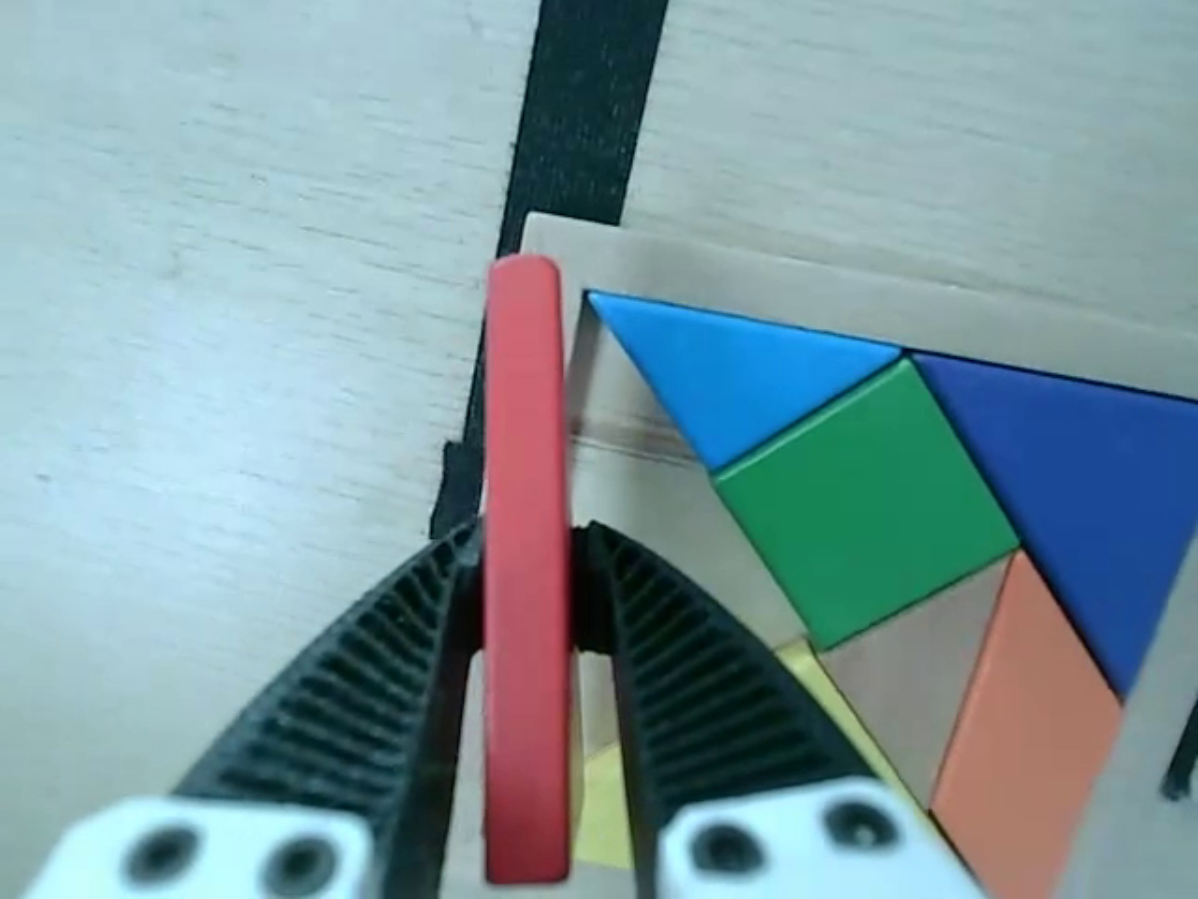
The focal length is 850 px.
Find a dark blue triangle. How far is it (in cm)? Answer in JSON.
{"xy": [1086, 471], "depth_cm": 13.1}
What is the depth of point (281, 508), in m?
0.16
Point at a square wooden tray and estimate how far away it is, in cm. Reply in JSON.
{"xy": [787, 289], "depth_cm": 13.4}
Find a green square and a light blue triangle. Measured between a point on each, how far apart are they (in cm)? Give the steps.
Green square: pixel (861, 495), depth ≈ 13.5 cm
Light blue triangle: pixel (721, 366), depth ≈ 13.5 cm
Offset in the image plane ≈ 3.0 cm
Depth offset = 13.5 - 13.5 = 0.0 cm
Distance = √(offset in the image plane² + depth offset²) = √(3.0² + 0.0²) = 3.0 cm
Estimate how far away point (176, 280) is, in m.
0.15
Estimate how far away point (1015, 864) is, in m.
0.15
